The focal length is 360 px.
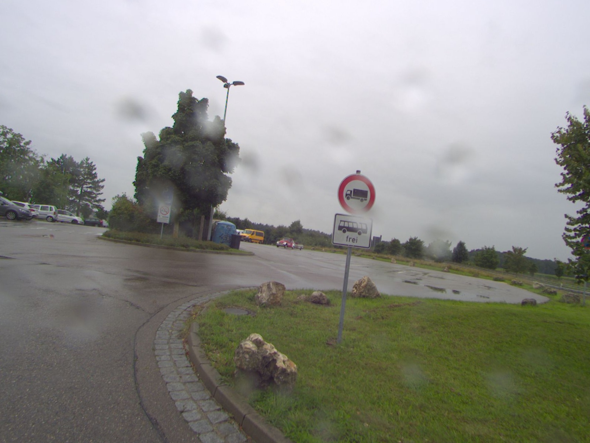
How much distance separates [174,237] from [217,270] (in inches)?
358

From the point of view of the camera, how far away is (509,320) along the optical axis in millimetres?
8145

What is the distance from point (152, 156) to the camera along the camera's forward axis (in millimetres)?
19259

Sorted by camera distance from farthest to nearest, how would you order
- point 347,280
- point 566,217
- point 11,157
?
point 11,157, point 347,280, point 566,217

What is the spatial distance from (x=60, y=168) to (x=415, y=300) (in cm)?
6895

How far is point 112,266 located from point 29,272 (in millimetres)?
2122

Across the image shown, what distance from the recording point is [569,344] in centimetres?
723

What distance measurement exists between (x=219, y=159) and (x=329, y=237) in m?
14.5

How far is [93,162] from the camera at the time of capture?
72.7m

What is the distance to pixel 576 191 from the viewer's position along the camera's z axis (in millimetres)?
6692

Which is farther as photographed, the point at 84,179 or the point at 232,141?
the point at 84,179

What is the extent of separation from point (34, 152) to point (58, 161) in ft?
35.2

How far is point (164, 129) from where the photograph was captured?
66.7 feet

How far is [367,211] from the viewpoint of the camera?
5407mm

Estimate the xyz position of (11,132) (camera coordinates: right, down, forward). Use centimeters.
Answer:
(-4737, -1423, 6227)

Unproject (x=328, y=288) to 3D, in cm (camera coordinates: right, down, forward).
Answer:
(91, 175, 981)

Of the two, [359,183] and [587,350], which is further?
[587,350]

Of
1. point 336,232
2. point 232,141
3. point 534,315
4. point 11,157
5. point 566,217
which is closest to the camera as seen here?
point 336,232

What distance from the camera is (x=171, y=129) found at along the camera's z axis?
19.7 meters

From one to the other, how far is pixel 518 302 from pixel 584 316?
1995 mm

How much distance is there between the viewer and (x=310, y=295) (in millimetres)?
8485

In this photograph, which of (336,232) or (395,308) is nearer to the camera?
(336,232)

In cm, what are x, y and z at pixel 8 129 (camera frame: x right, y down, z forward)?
(-4799, -1481, 6244)
